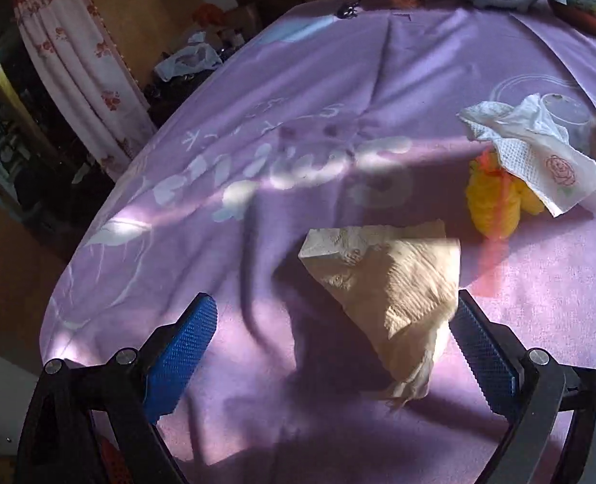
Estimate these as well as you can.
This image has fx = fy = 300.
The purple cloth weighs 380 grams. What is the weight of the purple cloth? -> 380 grams
what depth is the spot at (555, 296) at
Use centimeters. -> Maybe 10.6 centimeters.
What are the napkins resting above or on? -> A purple cloth with pale printed designs
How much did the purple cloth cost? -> The photo doesn't show what the cloth cost.
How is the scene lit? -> Patches of bright light and deep shadow
Which has the larger distance to the camera, the point near (332, 106) or the spot at (251, 301)? -> The point near (332, 106) is more distant.
Let me know the depth of the brown napkin near (391, 289). Use centimeters. -> Depth: 10.9 centimeters.
